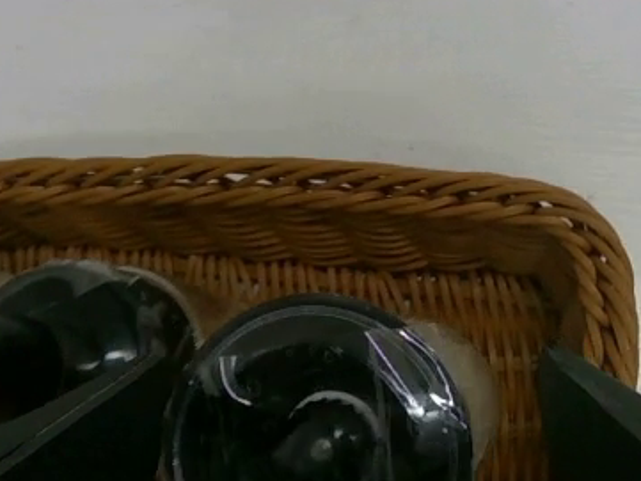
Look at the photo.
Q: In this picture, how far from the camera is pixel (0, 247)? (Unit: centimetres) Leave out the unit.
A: 31.0
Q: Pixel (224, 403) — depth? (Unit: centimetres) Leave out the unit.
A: 13.8
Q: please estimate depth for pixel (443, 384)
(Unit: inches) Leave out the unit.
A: 5.1
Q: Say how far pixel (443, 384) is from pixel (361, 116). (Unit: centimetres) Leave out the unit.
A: 19.6
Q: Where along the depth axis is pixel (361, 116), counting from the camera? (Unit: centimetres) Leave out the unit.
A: 30.6
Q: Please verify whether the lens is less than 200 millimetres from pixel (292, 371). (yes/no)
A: Yes.
